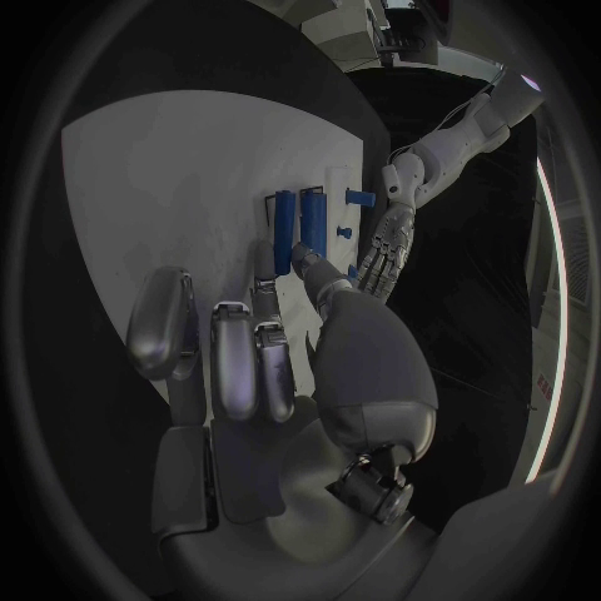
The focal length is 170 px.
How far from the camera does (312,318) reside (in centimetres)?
25.2

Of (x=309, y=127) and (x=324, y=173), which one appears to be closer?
(x=309, y=127)

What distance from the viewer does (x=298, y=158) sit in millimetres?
154

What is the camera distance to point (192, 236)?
9.6 centimetres

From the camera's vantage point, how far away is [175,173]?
77mm

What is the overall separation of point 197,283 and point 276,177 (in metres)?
0.10

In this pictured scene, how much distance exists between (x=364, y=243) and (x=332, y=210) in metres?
0.24

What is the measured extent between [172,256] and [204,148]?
0.06 metres

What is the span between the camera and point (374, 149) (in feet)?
1.17

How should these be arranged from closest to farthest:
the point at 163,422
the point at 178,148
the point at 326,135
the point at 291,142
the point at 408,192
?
1. the point at 178,148
2. the point at 163,422
3. the point at 291,142
4. the point at 326,135
5. the point at 408,192

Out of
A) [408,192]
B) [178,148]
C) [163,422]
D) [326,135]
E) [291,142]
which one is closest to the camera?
[178,148]

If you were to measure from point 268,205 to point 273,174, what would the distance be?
0.96 inches

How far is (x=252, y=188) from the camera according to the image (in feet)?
0.41

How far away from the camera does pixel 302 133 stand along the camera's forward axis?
5.88 inches

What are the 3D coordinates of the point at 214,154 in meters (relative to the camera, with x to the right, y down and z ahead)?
(-0.057, -0.081, 0.092)

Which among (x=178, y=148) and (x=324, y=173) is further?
(x=324, y=173)

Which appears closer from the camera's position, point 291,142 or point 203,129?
point 203,129

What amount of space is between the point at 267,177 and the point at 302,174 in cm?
5.1

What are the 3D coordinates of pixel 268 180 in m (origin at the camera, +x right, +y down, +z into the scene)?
(-0.025, -0.084, 0.134)

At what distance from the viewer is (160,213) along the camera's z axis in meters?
0.08

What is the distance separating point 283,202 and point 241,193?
1.36 inches

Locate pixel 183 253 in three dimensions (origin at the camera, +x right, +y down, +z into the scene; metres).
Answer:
(-0.074, -0.025, 0.094)

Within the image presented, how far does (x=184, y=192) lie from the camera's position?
0.278 ft
